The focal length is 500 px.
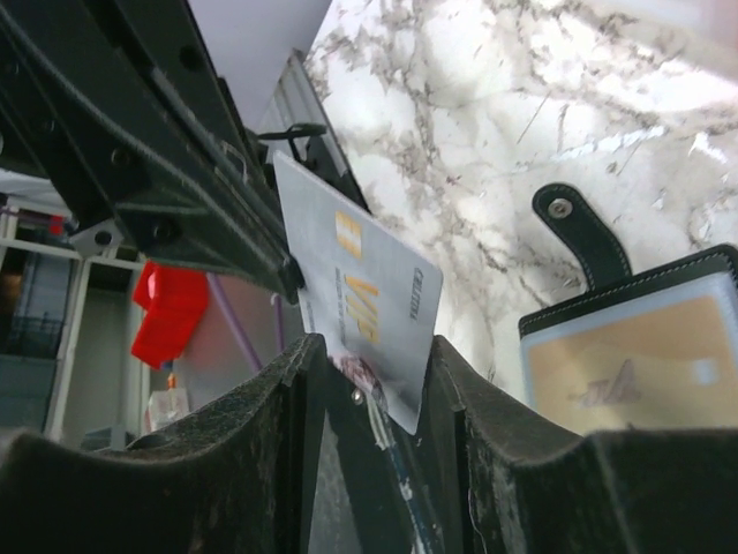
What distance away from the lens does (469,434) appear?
7.4 cm

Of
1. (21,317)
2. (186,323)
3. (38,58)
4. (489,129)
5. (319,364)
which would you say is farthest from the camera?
(21,317)

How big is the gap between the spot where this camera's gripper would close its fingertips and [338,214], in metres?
0.048

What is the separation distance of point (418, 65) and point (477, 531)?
0.383m

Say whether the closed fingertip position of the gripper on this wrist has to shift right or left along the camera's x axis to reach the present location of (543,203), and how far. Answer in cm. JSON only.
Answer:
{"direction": "right", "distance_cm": 7.3}

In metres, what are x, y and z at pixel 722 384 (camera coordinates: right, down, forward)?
(0.121, 0.037, 0.164)

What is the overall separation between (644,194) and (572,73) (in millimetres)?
85

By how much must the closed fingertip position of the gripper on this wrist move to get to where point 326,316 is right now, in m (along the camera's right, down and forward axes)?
(-0.015, -0.007, 0.009)

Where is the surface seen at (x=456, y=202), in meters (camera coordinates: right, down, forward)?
(0.056, -0.048, 0.319)

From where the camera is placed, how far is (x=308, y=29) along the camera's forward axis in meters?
0.637

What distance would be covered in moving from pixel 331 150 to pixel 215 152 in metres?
0.349

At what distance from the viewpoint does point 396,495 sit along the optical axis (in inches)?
12.38

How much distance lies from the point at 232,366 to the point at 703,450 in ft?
2.070

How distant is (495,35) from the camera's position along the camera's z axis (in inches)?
12.38

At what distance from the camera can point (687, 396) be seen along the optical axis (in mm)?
172

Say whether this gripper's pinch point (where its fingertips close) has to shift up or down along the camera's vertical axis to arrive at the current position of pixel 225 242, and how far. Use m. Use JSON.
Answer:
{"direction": "up", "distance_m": 0.031}

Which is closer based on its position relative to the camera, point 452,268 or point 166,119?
point 166,119

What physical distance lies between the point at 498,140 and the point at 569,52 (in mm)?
59

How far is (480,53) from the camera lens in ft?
1.065

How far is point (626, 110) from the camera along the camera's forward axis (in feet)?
0.738

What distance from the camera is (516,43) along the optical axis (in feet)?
0.976

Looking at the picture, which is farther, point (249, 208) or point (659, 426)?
point (659, 426)

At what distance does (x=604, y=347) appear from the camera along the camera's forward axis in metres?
0.203

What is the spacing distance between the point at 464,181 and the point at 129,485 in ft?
0.962

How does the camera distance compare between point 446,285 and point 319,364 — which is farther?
point 446,285

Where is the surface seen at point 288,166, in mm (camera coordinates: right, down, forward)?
(-19, -26, 121)

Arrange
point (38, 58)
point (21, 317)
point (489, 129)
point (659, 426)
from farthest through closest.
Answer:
point (21, 317), point (489, 129), point (659, 426), point (38, 58)
